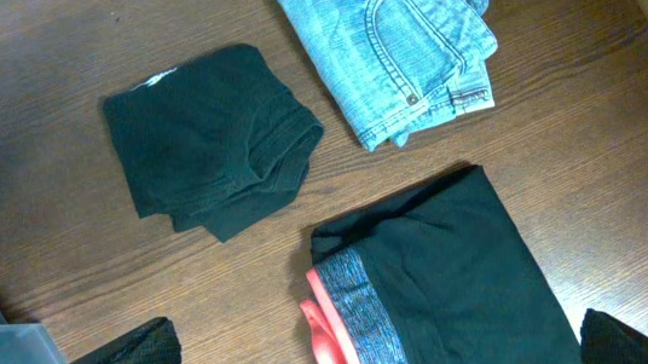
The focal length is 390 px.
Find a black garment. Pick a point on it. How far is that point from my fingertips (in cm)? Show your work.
Where the fingertips would meet: at (363, 340), depth ≈ 9.5 cm
Black garment: at (215, 132), depth ≈ 33.6 cm
Ahead = object depth - fingertip depth = 33.6 - 9.5 = 24.1 cm
Right of the fingertips ≈ -12.7 cm
Down from the fingertips ≈ -8.9 cm
Total distance = √(ahead² + right² + down²) = √(24.1² + (-12.7)² + (-8.9)²) = 28.7 cm
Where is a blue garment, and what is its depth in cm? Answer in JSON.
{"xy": [398, 39], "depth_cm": 35.0}
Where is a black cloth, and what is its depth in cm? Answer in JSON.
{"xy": [455, 275], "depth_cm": 33.5}
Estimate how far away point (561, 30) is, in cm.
40.3
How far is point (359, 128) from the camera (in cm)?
35.0
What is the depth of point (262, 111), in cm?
34.4
